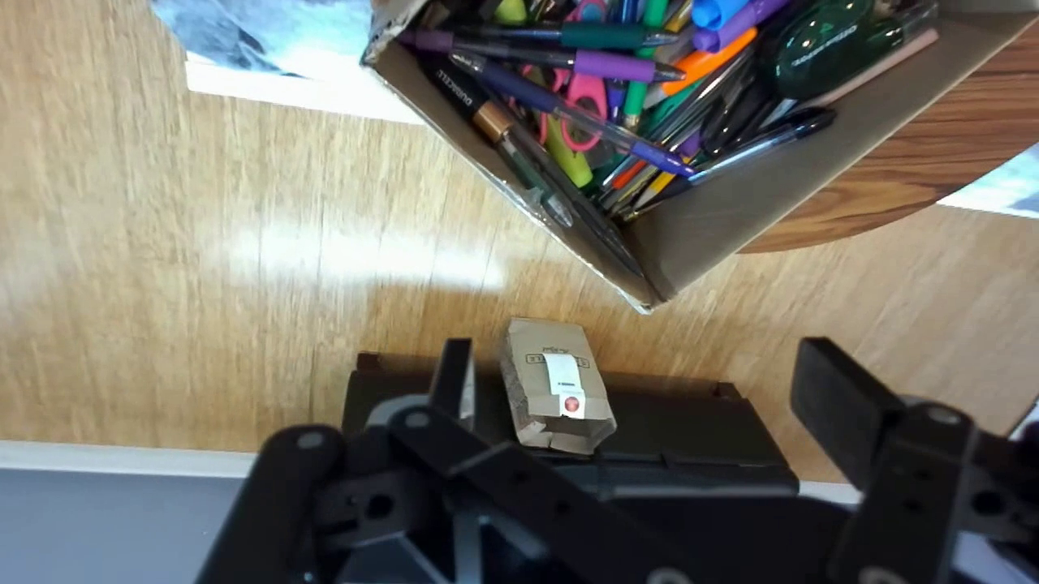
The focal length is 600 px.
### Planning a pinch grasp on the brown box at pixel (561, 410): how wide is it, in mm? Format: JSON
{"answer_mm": 239}

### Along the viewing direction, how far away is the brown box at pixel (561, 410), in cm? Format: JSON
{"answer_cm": 141.8}

